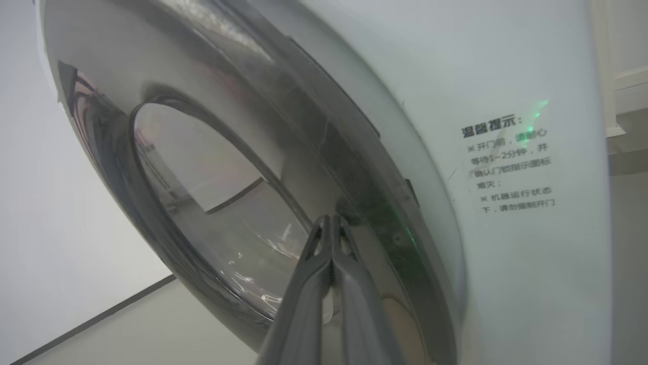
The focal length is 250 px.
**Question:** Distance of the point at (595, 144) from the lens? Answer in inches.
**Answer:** About 3 inches

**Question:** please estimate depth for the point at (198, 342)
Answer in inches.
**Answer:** About 32 inches

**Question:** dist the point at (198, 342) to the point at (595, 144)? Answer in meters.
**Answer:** About 1.05 meters

